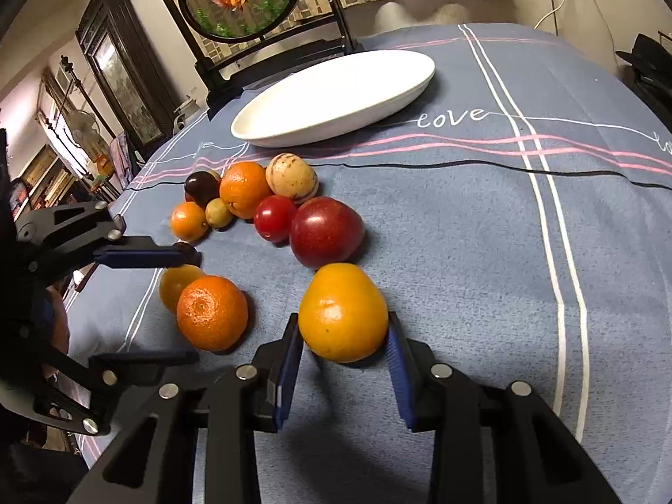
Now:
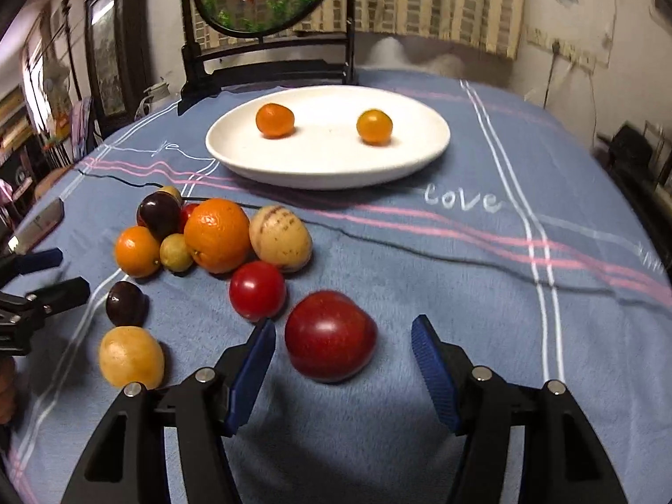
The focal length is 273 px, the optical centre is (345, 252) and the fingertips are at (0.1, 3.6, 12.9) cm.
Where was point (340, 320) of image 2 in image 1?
[326, 213]
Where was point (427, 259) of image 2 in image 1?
[416, 168]
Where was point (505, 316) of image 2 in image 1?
[495, 202]
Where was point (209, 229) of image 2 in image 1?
[235, 183]
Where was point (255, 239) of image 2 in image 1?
[270, 181]
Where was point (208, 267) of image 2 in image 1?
[242, 215]
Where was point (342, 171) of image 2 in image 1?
[338, 116]
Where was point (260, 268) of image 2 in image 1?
[275, 199]
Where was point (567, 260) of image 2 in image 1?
[562, 148]
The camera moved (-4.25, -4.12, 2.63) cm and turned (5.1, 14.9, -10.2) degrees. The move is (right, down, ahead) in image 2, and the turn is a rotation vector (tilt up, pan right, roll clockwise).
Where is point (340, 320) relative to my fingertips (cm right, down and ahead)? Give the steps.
Same point in image 1: (326, 213)
Lens distortion: small
Without the rotation = (326, 213) rotated by (-5.1, -14.9, 10.2) degrees = (258, 227)
Shift in y = 227 - 320 = -93 px
Pixels from centre = 227 - 252 = -25 px
Depth = (focal length * move down - pixels from centre * move ahead) / shift = (273 * (-4.12) - (-25) * 2.63) / (-93) = (-1124.76 - (-65.75)) / (-93) = -1059.01 / (-93) = 11.4 cm
Right of the camera = (x - centre x) * depth / focal length = (340 - 345) * 11.4 / 273 = -0.2 cm
Down from the camera = (y - centre y) * depth / focal length = (320 - 252) * 11.4 / 273 = 2.8 cm
Offset = (right, down, depth) - fingertips = (-0.2, 2.8, 11.4) - (0.1, 3.6, 12.9) = (-0.3, -0.8, -1.5) cm
Between the fingers? maybe
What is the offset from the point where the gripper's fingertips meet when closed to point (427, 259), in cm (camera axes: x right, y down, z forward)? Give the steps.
Same point in image 1: (416, 168)
Lens distortion: small
Without the rotation = (416, 168) rotated by (-5.1, -14.9, 10.2) degrees = (354, 203)
Shift in x = 354 - 427 = -73 px
Pixels from centre = 354 - 345 = 9 px
Depth = (focal length * move right - pixels from centre * move ahead) / shift = (273 * (-4.25) - 9 * 2.63) / (-73) = (-1160.25 - 23.67) / (-73) = -1183.92 / (-73) = 16.2 cm
Right of the camera ≈ 5.1 cm
Down from the camera ≈ 0.4 cm
Offset = (right, down, depth) - fingertips = (5.1, 0.4, 16.2) - (0.1, 3.6, 12.9) = (5.0, -3.2, 3.3) cm
Between the fingers? no
